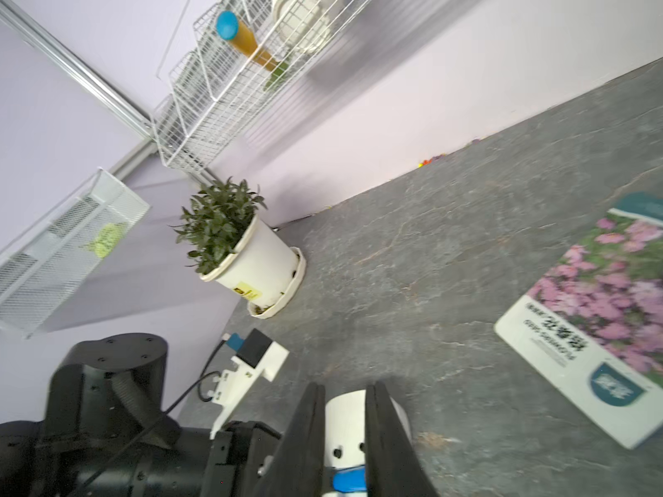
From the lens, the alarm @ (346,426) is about 26.8 centimeters away.
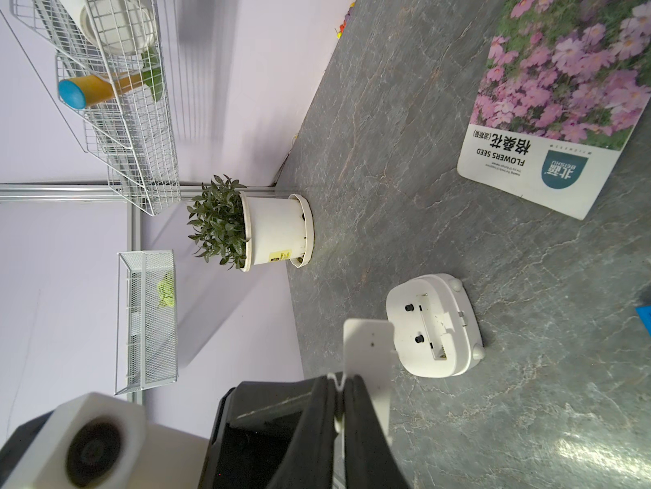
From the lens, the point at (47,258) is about 67.9 centimeters away.
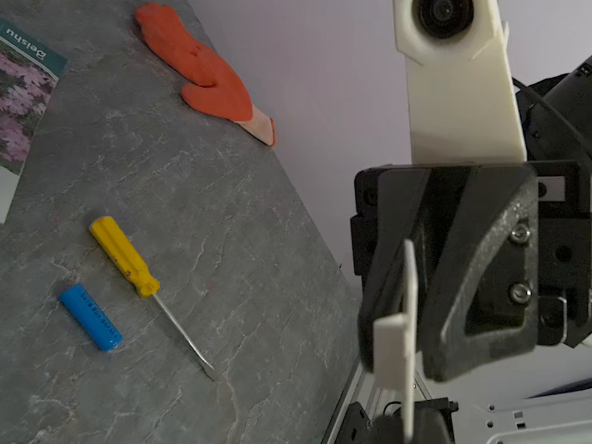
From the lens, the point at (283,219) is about 60.7 centimeters away.
